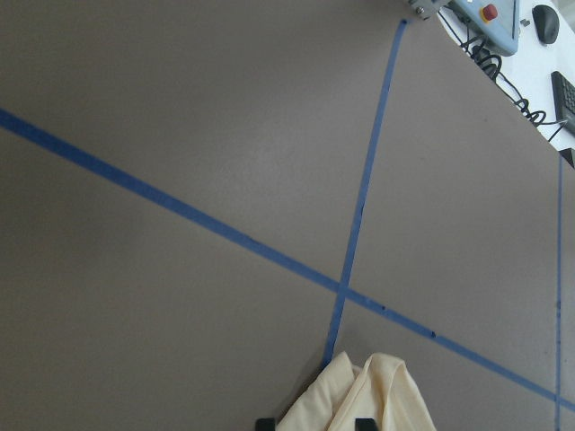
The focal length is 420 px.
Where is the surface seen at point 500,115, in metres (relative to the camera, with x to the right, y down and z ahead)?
(0.308, -0.149, 0.605)

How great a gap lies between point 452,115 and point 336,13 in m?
0.200

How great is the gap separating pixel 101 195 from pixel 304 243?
0.517 feet

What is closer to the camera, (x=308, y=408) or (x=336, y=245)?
(x=308, y=408)

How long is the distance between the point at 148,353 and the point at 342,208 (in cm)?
20.3

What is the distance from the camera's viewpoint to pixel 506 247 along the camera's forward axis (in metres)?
0.540

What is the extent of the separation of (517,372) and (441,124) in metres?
0.312

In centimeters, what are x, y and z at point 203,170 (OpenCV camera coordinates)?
(-6.1, -3.5, 30.3)

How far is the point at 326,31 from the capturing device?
0.417 meters

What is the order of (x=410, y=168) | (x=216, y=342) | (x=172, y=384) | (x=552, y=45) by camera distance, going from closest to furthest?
(x=172, y=384), (x=216, y=342), (x=410, y=168), (x=552, y=45)

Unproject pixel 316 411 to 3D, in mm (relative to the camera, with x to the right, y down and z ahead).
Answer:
(21, 140, 302)

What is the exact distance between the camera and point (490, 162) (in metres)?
0.561

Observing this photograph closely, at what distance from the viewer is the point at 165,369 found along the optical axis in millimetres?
262

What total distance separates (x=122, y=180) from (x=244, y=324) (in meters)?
0.130

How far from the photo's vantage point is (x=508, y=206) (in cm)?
56.7

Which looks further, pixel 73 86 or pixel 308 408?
pixel 308 408

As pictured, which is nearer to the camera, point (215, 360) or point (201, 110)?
point (215, 360)

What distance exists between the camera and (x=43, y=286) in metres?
0.233

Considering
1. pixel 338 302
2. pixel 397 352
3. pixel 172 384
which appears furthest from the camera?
pixel 397 352

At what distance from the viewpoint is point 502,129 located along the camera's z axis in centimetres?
60.0

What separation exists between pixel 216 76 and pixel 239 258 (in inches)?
5.68

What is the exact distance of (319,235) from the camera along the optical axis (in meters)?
0.355

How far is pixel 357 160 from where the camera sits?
1.329 ft
